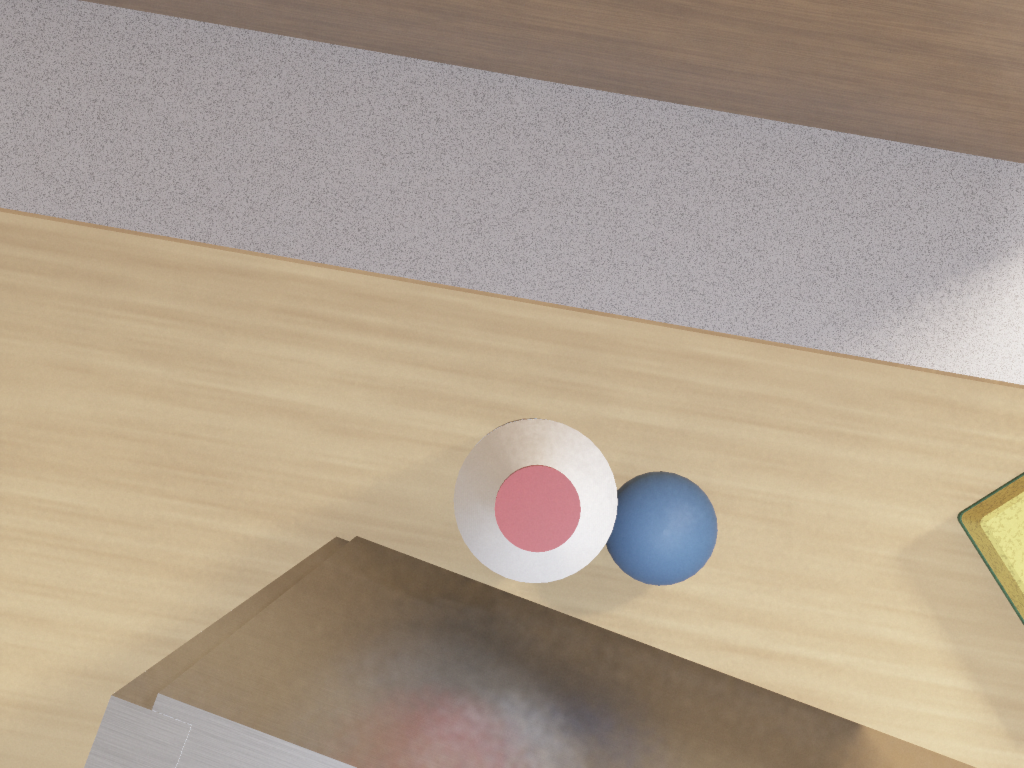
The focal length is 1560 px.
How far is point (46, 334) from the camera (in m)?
0.70
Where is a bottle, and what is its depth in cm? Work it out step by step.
Position in the image: (535, 500)
Endpoints: (463, 465), (608, 537)
Apparent size = √((608 - 463)² + (537 - 465)²) = 162 px
True size ≈ 6.1 cm
Depth = focal length × true size / apparent size = 1560 × 6.1 / 162 = 58.7 cm
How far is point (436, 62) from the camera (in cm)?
149.2
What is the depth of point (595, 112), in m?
1.49
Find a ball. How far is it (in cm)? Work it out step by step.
Position in the image: (662, 528)
Endpoints: (652, 584), (675, 474)
Apparent size = √((675 - 652)² + (584 - 474)²) = 112 px
True size ≈ 4.8 cm
Depth = focal length × true size / apparent size = 1560 × 4.8 / 112 = 66.9 cm
